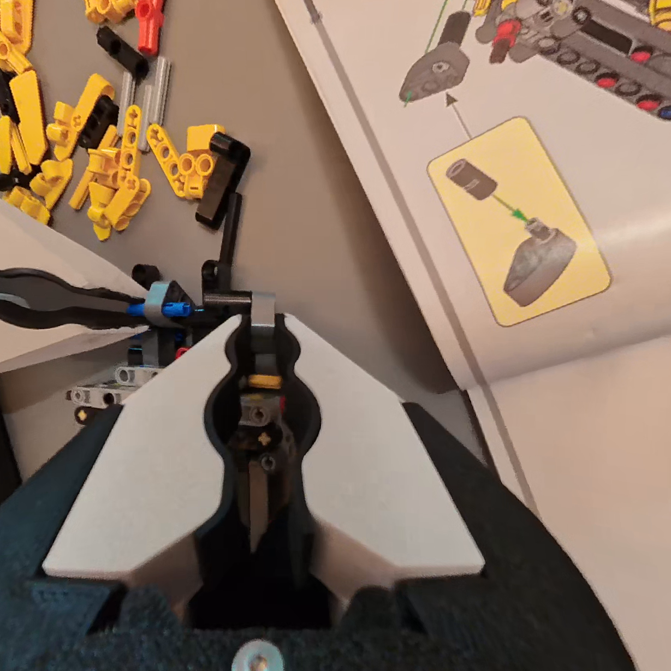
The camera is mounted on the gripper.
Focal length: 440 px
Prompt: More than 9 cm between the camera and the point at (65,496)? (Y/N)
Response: N

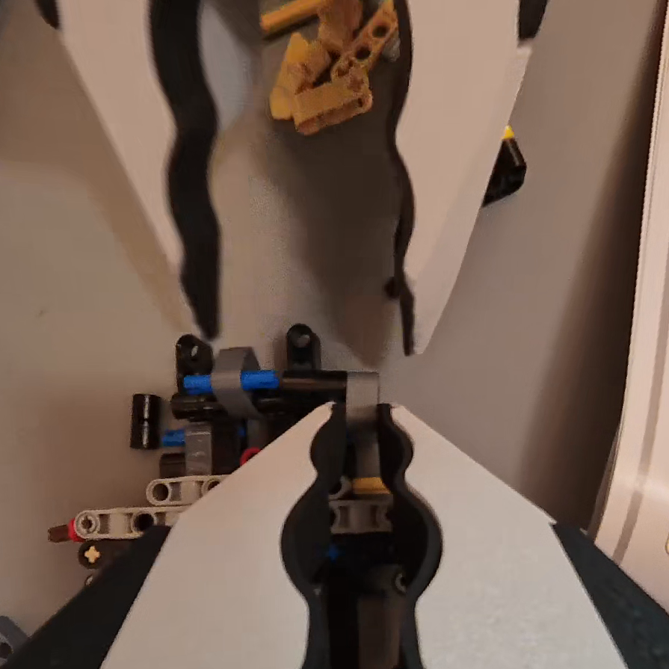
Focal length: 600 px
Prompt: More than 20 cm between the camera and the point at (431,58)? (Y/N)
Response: N

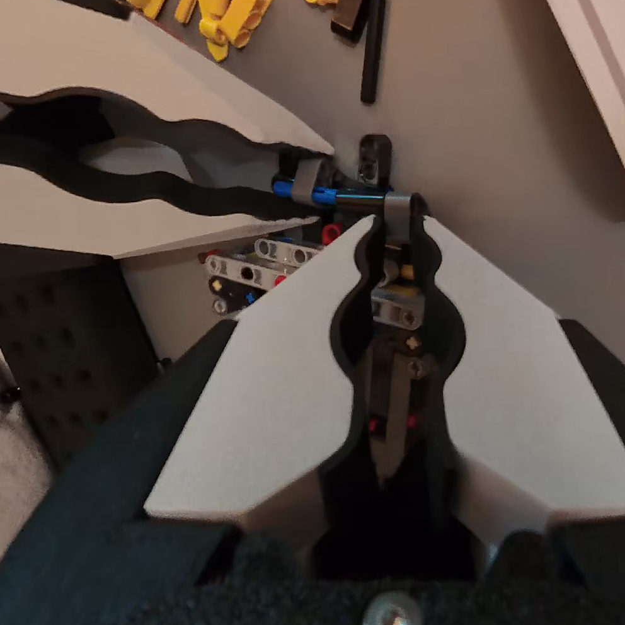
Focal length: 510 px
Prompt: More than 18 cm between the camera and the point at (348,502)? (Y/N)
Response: N

